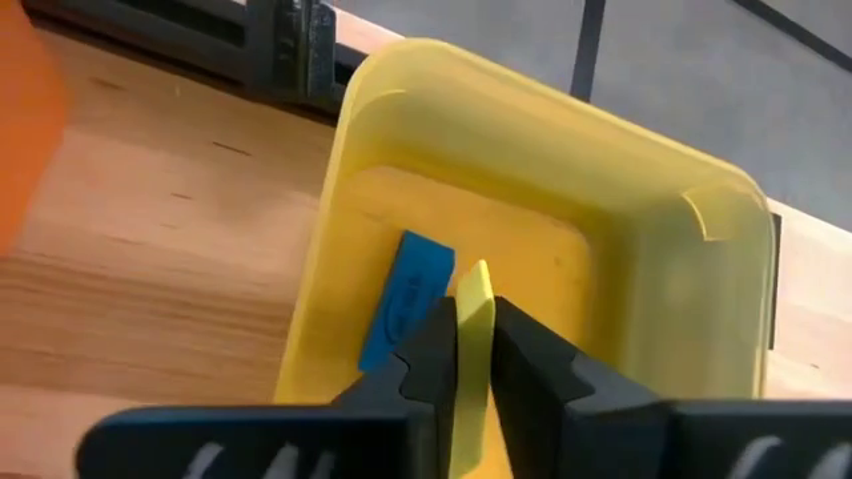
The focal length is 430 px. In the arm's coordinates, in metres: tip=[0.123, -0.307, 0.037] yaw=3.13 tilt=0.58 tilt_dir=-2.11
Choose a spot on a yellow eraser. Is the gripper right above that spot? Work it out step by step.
Yellow eraser: at (474, 349)
Going straight down, the gripper lands at: (419, 310)
Offset right in the image ~ -0.006 m (as if seen from straight overhead; perspective puts the point's pixel right of the landing spot)
Offset up in the image ~ -0.007 m
Image right, in the arm's axes = (cos(yaw), sin(yaw)) = (cos(3.13), sin(3.13)) = (-1.000, 0.012)
Image up, in the arm's axes = (-sin(yaw), cos(yaw)) = (-0.012, -1.000)
Move = offset right * image right + offset up * image up = -0.006 * (-1.000, 0.012) + (-0.007) * (-0.012, -1.000) = (0.006, 0.007) m
Target = tip + move = (0.123, -0.307) + (0.006, 0.007) = (0.129, -0.300) m
Length of the move = sqrt(0.006**2 + 0.007**2) = 0.009 m
Lined up (within 0.02 m)? 0.009 < 0.02, so yes
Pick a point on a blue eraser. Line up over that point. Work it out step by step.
Blue eraser: at (405, 300)
Going straight down, the gripper lands at: (419, 310)
Offset right in the image ~ -0.007 m
Offset up in the image ~ 0.003 m
Image right, in the arm's axes = (cos(yaw), sin(yaw)) = (cos(3.13), sin(3.13)) = (-1.000, 0.012)
Image up, in the arm's axes = (-sin(yaw), cos(yaw)) = (-0.012, -1.000)
Move = offset right * image right + offset up * image up = -0.007 * (-1.000, 0.012) + 0.003 * (-0.012, -1.000) = (0.007, -0.003) m
Target = tip + move = (0.123, -0.307) + (0.007, -0.003) = (0.130, -0.310) m
Length of the move = sqrt(0.007**2 + (-0.003)**2) = 0.008 m
Lined up before moving (within 0.02 m)? 0.008 < 0.02, so yes
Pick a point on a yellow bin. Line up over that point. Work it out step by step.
Yellow bin: at (667, 253)
Going straight down, the gripper lands at: (419, 310)
Offset right in the image ~ 0.085 m
Offset up in the image ~ 0.021 m
Image right, in the arm's axes = (cos(yaw), sin(yaw)) = (cos(3.13), sin(3.13)) = (-1.000, 0.012)
Image up, in the arm's axes = (-sin(yaw), cos(yaw)) = (-0.012, -1.000)
Move = offset right * image right + offset up * image up = 0.085 * (-1.000, 0.012) + 0.021 * (-0.012, -1.000) = (-0.085, -0.020) m
Target = tip + move = (0.123, -0.307) + (-0.085, -0.020) = (0.038, -0.327) m
Length of the move = sqrt((-0.085)**2 + (-0.020)**2) = 0.087 m
Lined up before moving (within 0.02 m)? 0.087 >= 0.02, so no
